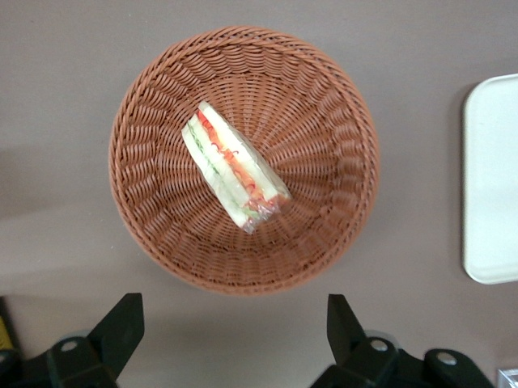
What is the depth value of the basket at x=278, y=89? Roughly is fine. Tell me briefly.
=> I'd say 0.36 m.
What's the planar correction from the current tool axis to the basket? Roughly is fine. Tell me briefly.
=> Translate 0.03 m right and 0.14 m up.
